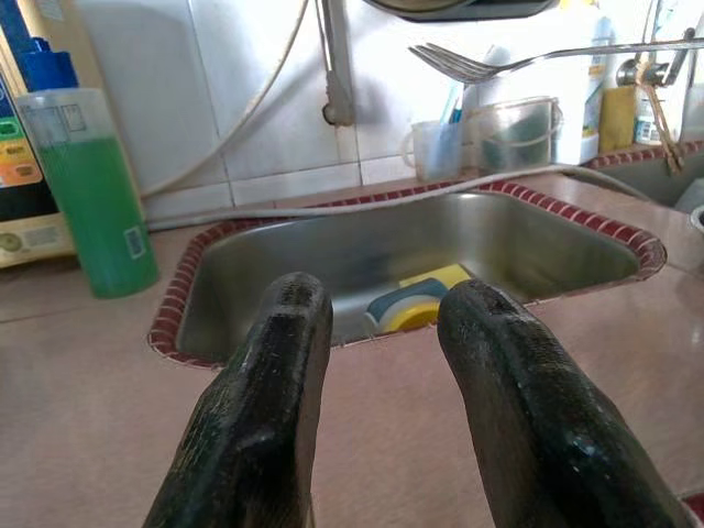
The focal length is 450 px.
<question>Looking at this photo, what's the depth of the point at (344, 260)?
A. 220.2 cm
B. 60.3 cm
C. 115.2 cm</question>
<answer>B</answer>
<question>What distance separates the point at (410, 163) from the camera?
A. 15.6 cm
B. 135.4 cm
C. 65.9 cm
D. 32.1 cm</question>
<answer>C</answer>
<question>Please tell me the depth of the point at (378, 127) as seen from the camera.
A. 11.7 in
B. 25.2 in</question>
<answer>B</answer>
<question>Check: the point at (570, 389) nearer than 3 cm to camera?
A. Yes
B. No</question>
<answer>B</answer>
